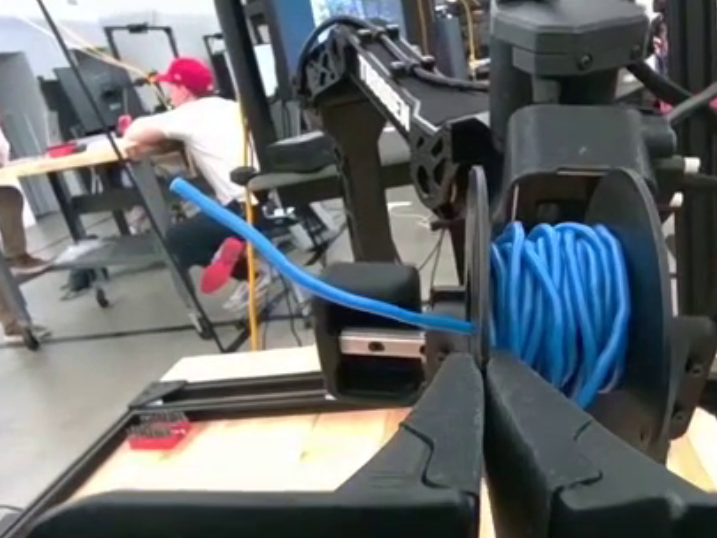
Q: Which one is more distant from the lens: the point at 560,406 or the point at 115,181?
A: the point at 115,181
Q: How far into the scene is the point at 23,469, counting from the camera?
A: about 7.7 ft
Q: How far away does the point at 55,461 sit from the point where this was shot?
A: about 7.8 ft
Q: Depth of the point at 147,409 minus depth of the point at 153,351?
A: about -7.7 ft
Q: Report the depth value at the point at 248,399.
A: about 2.7 ft
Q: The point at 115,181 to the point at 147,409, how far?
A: about 9.4 ft
